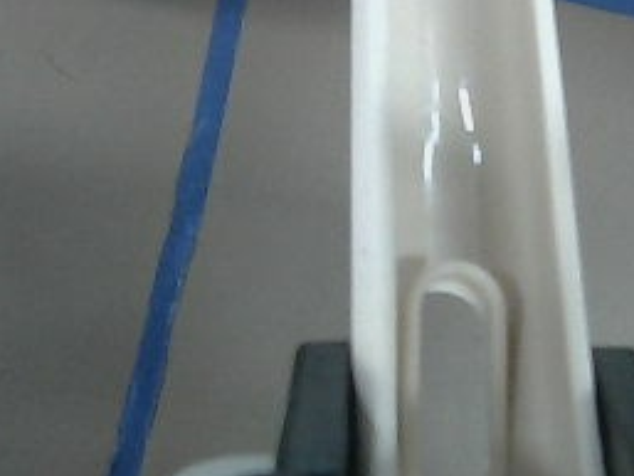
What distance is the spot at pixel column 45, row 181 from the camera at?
40.3cm
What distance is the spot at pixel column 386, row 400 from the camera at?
14.4cm
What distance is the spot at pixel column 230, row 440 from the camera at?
39.0cm
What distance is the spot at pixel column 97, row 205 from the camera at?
40.2cm
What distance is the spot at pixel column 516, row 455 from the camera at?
15.4cm
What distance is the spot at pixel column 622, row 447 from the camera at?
13.0cm
